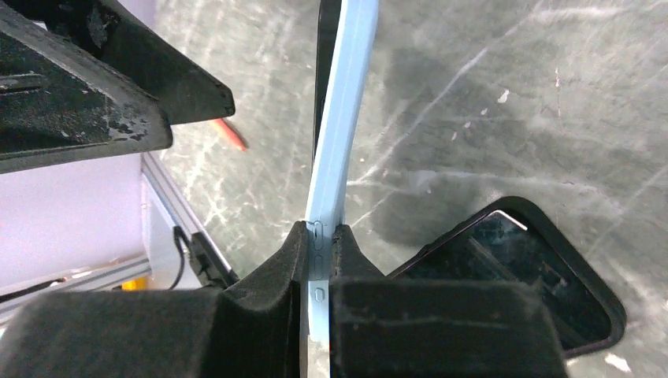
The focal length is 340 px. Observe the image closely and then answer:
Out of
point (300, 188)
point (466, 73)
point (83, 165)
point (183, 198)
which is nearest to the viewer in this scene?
point (466, 73)

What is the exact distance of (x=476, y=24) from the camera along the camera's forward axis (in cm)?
16.0

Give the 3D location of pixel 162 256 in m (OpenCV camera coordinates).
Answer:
(-0.314, 0.122, 0.602)

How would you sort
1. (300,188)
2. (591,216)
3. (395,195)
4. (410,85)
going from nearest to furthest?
1. (591,216)
2. (410,85)
3. (395,195)
4. (300,188)

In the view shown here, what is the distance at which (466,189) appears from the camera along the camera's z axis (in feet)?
0.596

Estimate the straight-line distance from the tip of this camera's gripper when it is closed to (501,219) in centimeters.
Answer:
8.4

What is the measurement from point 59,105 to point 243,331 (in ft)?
0.340

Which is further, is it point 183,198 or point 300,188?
point 183,198

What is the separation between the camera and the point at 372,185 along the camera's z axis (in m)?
0.227

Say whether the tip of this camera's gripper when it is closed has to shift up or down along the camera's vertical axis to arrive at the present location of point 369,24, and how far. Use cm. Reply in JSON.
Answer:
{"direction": "up", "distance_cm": 7.6}

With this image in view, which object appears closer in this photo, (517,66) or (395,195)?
(517,66)

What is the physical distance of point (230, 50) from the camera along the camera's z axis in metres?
0.310

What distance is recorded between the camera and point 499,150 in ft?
0.543

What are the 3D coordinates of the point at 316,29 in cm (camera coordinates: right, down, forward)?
(-1.6, -10.7, 23.0)

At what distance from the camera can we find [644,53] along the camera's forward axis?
123 mm

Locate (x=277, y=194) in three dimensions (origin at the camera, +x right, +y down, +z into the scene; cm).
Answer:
(-5.6, 0.6, 30.9)

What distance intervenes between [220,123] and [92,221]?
402 mm

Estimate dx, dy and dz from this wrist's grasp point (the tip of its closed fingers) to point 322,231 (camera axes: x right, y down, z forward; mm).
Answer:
(-1, -2, -22)

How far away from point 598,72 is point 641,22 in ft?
0.063

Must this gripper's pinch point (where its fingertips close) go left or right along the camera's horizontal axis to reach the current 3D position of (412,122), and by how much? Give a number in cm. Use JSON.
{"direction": "right", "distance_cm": 4.7}

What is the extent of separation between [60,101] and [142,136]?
24mm

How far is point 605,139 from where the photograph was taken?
0.136 m

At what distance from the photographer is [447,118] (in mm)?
180

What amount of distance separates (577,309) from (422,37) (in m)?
0.149

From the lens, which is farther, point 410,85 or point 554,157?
point 410,85

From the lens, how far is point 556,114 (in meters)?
0.145

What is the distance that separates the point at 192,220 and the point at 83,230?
0.256m
